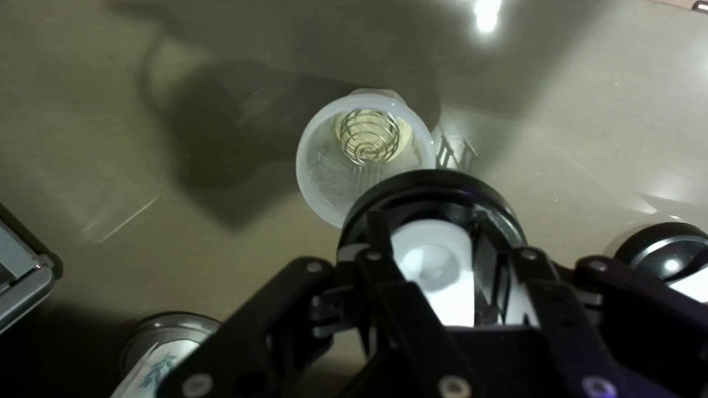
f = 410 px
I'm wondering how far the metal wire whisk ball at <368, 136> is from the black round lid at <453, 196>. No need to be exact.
205 millimeters.
